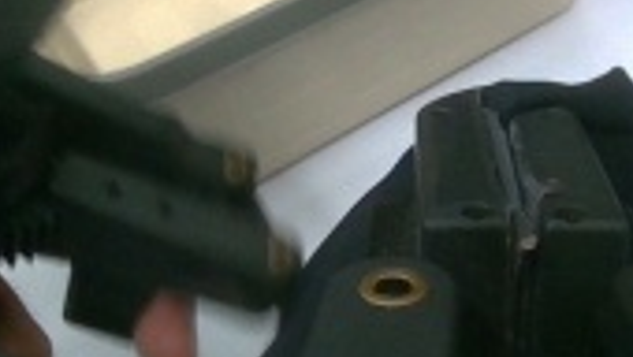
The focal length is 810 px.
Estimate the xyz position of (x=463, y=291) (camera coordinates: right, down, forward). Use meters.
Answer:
(0.015, 0.011, 0.082)

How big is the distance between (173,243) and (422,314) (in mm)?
106

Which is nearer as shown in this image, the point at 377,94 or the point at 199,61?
the point at 199,61

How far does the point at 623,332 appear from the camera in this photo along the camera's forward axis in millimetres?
67

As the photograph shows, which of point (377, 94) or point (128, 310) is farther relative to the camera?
point (377, 94)

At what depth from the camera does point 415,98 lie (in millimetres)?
365

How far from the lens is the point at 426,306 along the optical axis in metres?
0.07

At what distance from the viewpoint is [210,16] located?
0.43 m

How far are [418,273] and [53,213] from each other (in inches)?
4.51

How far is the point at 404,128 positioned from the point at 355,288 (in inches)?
11.17

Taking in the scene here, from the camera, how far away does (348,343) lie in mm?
66

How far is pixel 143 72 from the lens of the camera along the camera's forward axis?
26.9cm

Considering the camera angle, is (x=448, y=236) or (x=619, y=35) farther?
(x=619, y=35)

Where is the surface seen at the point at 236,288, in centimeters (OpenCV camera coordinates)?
(-1.6, 2.2, 17.2)

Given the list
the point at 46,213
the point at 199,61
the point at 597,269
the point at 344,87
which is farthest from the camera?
the point at 344,87

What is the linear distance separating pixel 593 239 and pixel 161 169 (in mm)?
119

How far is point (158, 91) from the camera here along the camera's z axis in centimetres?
27.5

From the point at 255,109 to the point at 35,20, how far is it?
0.15 meters

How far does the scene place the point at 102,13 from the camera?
44.2 centimetres

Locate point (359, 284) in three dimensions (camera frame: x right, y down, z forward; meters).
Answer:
(0.004, 0.009, 0.073)

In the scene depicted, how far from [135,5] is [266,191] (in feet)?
0.53

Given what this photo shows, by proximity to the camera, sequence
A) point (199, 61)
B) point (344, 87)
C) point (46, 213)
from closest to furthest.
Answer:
point (46, 213)
point (199, 61)
point (344, 87)

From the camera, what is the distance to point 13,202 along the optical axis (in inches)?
6.39
